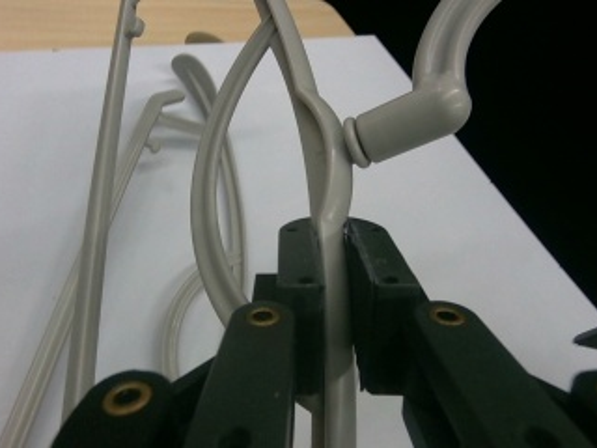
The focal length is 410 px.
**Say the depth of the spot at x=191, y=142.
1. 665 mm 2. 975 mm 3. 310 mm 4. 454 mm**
3

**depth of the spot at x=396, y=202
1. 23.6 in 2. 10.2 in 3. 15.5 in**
3

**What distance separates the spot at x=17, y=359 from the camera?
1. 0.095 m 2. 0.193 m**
2

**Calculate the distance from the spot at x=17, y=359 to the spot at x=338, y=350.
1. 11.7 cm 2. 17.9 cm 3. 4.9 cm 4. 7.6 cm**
2

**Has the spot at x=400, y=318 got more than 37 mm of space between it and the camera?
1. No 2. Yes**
2

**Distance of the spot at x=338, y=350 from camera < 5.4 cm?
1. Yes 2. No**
2

